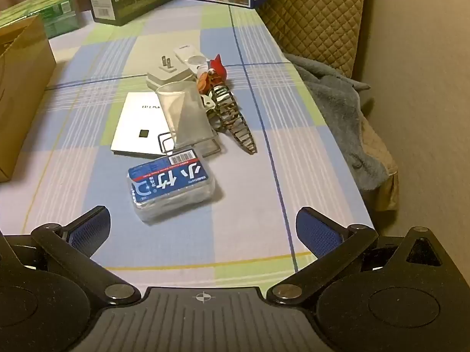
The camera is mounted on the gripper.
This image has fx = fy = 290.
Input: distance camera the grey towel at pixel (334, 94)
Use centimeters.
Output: 76.3 centimeters.
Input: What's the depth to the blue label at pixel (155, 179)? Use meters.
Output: 0.285 meters.
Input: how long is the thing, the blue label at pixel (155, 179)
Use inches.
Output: 3.0 inches.
